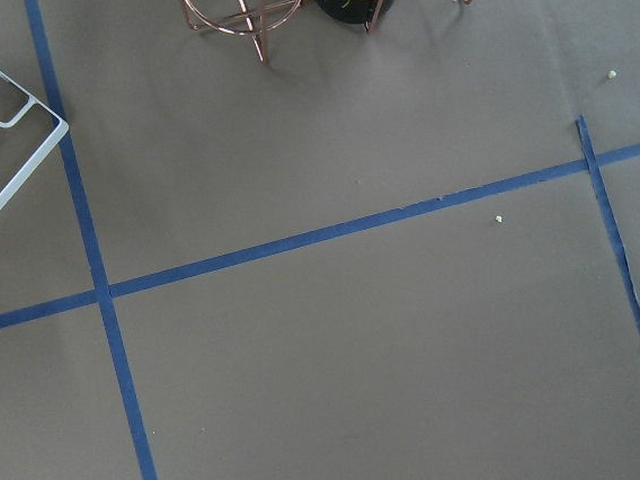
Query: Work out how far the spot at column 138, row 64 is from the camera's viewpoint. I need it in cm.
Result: 40.9 cm
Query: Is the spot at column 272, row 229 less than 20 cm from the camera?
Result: no
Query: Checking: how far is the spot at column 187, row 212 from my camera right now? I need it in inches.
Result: 15.9 in
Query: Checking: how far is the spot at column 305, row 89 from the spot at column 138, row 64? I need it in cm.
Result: 13.2 cm
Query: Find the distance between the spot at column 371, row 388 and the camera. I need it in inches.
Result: 15.9 in
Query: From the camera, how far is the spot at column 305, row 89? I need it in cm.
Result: 42.0 cm
